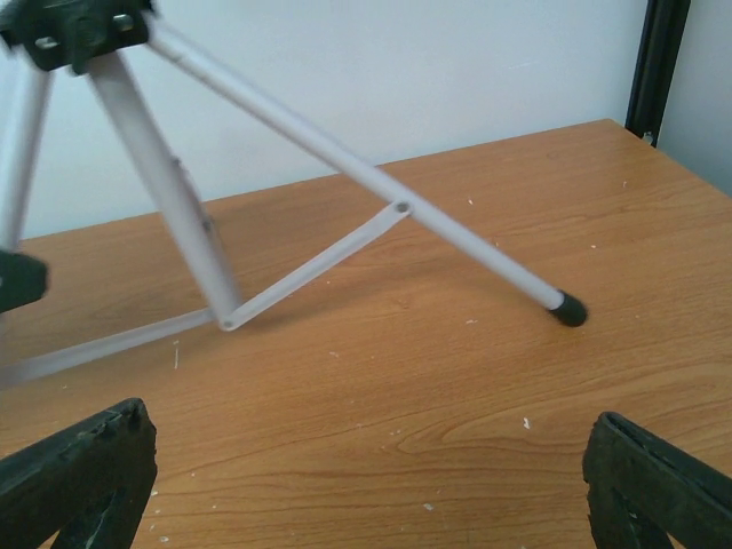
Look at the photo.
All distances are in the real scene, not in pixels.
The distance separating the spot at pixel (660, 487) and the spot at pixel (658, 337) is roughly 26 cm.
The distance from the camera to the spot at pixel (207, 412) is 31 cm.
The camera sees the spot at pixel (660, 487) at a depth of 7 cm.
From the lens, the spot at pixel (551, 231) is about 40 cm away.
